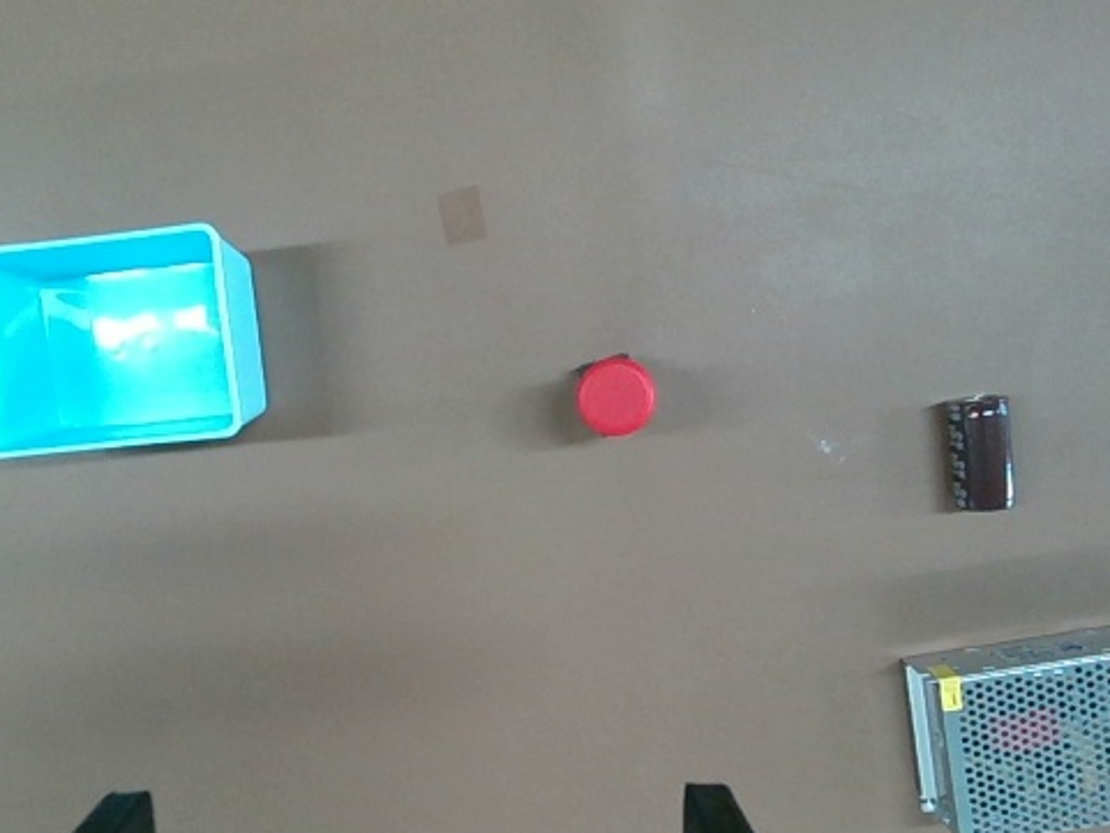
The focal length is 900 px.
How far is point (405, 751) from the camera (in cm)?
55.2
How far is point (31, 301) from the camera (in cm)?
51.7
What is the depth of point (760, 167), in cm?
49.6
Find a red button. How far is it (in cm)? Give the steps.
Pixel: (615, 393)
Edges: (616, 356), (616, 434)
Size in pixels = 434 - 356 = 78 px
Actual size ≈ 3.9 cm
Depth = focal length × actual size / size in pixels = 900 × 3.9 / 78 = 45.0 cm
